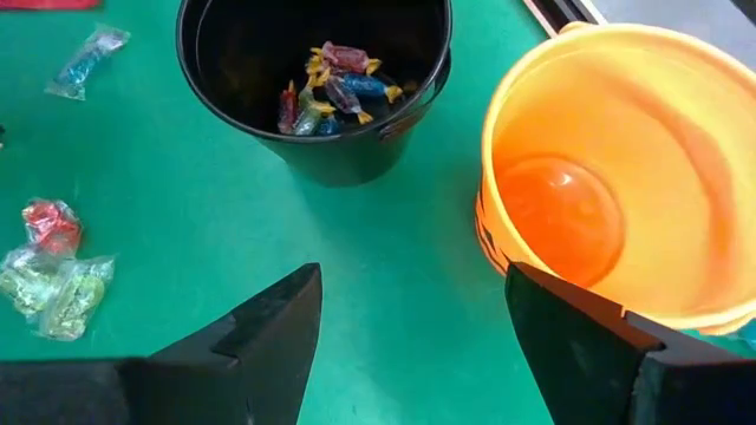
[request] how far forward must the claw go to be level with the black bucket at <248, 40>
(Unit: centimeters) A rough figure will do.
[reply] 18 centimeters
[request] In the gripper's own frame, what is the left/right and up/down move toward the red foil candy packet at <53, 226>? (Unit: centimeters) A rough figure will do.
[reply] 26 centimeters left, 5 centimeters down
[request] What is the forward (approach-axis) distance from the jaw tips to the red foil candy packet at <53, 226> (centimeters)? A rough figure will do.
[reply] 16 centimeters
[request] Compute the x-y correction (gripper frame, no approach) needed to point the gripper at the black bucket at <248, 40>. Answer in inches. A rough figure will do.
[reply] 4 inches left, 3 inches up
